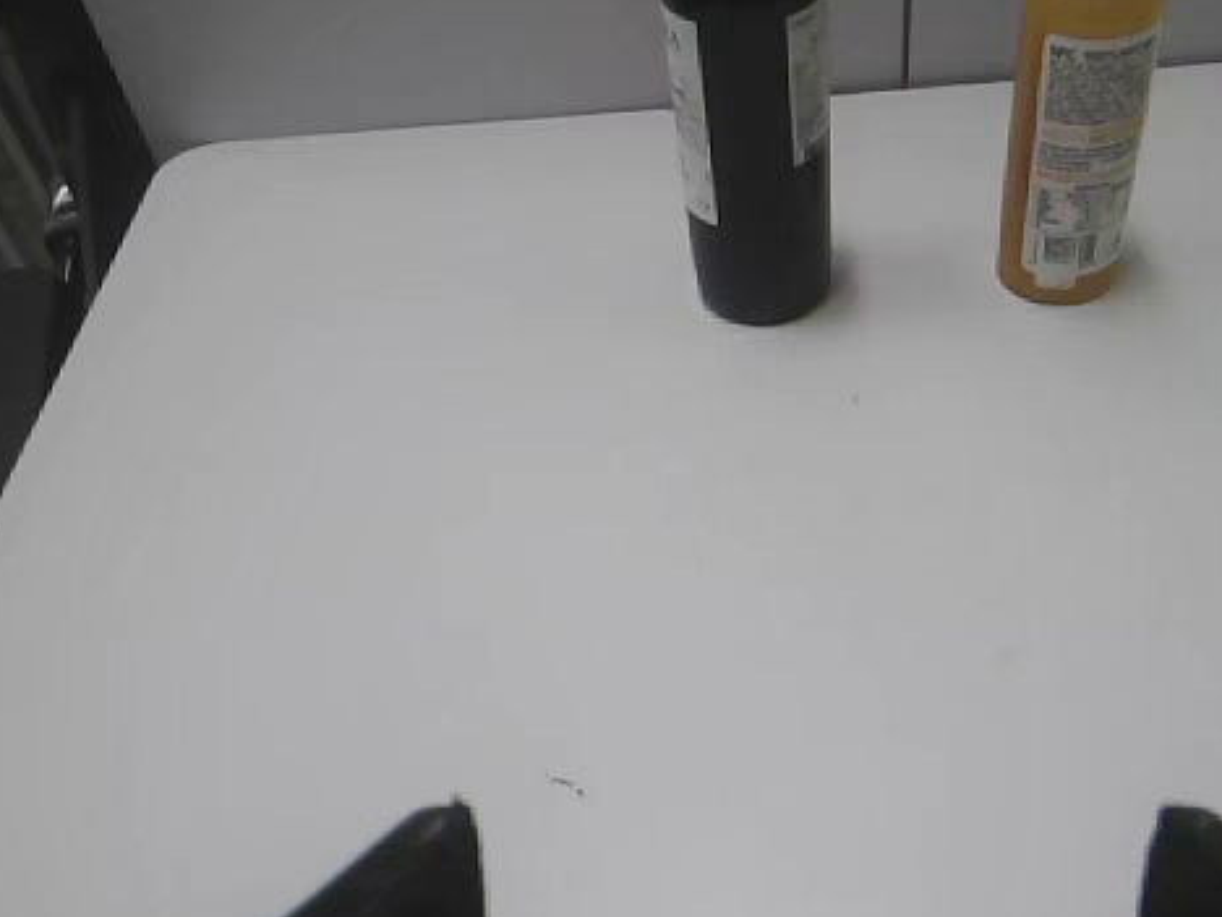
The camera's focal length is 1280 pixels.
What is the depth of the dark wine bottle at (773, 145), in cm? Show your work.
True size ≈ 5.7 cm
Edge pixels: (679, 148), (828, 144)
Apparent size = sqrt((828 - 679)^2 + (148 - 144)^2) = 149 px
Depth = focal length * true size / apparent size = 1280 * 5.7 / 149 = 49.0 cm
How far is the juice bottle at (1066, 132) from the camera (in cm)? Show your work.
True size ≈ 4.9 cm
Edge pixels: (1010, 126), (1140, 141)
Apparent size = sqrt((1140 - 1010)^2 + (141 - 126)^2) = 131 px
Depth = focal length * true size / apparent size = 1280 * 4.9 / 131 = 47.9 cm
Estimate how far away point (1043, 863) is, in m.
0.360
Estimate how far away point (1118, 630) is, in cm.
41.5
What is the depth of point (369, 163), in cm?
63.0
